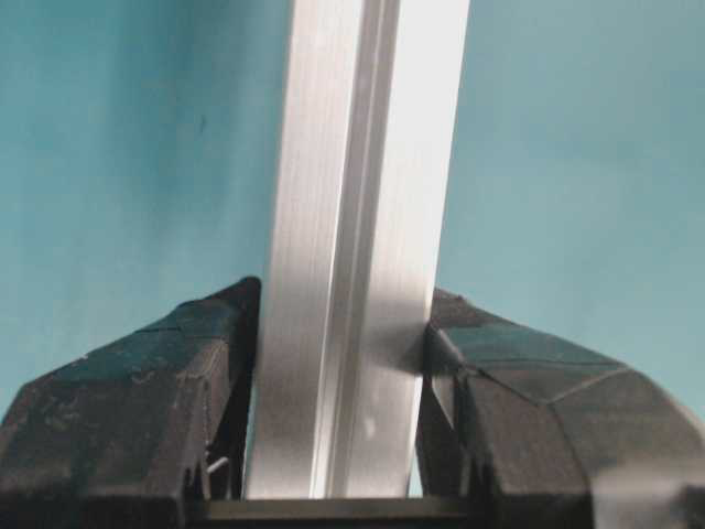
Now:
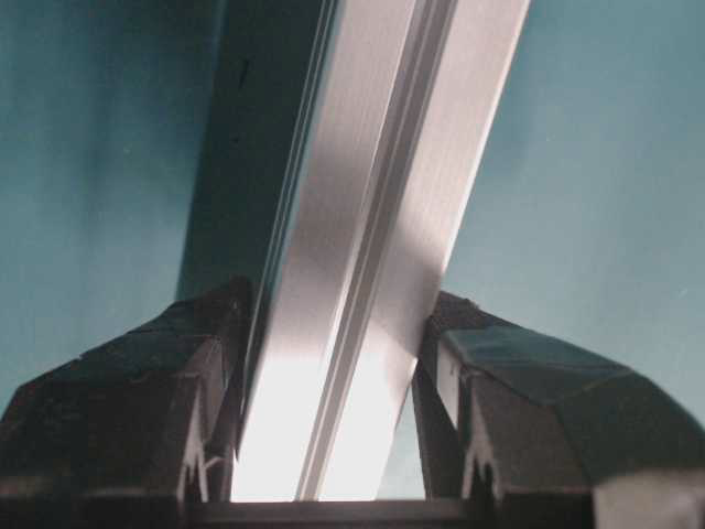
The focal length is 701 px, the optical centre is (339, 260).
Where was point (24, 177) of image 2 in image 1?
[91, 164]
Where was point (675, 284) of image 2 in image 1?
[460, 227]
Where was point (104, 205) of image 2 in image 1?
[134, 180]
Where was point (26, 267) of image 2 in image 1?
[87, 217]
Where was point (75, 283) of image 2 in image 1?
[114, 227]
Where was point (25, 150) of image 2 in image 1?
[93, 148]
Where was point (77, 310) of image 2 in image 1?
[114, 243]
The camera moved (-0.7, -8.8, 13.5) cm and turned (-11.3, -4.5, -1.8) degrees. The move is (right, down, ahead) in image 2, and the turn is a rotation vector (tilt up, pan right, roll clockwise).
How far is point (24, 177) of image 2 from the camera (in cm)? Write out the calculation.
Same point in image 1: (91, 164)
Lens distortion: small
Without the rotation = (91, 164) rotated by (11.3, 4.5, 1.8) degrees = (147, 14)
Parallax in y = 14 - 177 = -163 px
Pixels from centre = 14 - 260 = -246 px
Depth = (focal length · move down - pixels from centre · move ahead) / parallax = (701 · (-8.8) - (-246) · 13.5) / (-163) = (-6168.8 - (-3321)) / (-163) = -2847.8 / (-163) = 17.5 cm
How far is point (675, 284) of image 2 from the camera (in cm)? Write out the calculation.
Same point in image 1: (460, 227)
Lens distortion: small
Without the rotation = (460, 227) rotated by (11.3, 4.5, 1.8) degrees = (525, 88)
Parallax in y = 88 - 284 = -196 px
Pixels from centre = 88 - 260 = -172 px
Depth = (focal length · move down - pixels from centre · move ahead) / parallax = (701 · (-8.8) - (-172) · 13.5) / (-196) = (-6168.8 - (-2322)) / (-196) = -3846.8 / (-196) = 19.6 cm
